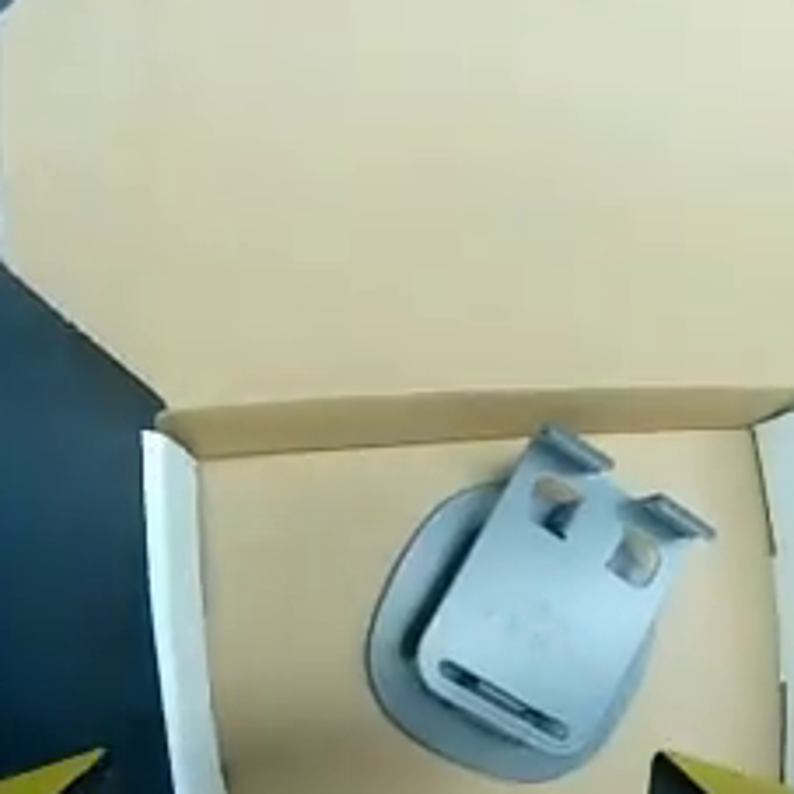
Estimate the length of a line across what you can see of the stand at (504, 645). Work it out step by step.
True span ≈ 10.1 cm
Edge pixels: (438, 757), (611, 469)
Span in the image = √((611 - 438)² + (757 - 469)²) = 336 px
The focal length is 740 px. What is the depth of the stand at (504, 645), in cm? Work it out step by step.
Depth = focal length × true span / span in the image = 740 × 10.1 / 336 = 22.2 cm
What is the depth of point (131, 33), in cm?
14.0
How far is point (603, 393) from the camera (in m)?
0.196
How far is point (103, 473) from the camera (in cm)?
21.2
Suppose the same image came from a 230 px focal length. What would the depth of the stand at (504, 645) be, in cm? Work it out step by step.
Depth = focal length × true span / span in the image = 230 × 10.1 / 336 = 6.9 cm
